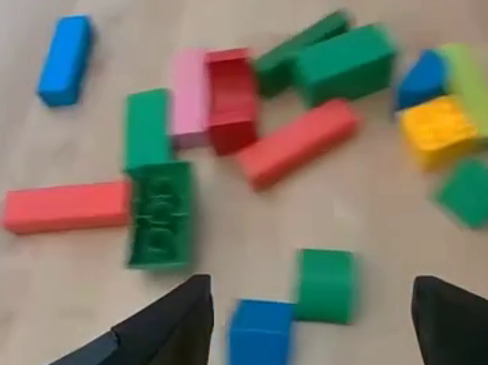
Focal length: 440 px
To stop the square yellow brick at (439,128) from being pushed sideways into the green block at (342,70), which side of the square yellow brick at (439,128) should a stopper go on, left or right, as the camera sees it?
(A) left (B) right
A
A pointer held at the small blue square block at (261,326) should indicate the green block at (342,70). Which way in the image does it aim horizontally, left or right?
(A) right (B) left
A
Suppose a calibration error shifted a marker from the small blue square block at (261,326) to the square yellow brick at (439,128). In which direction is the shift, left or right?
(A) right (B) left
A
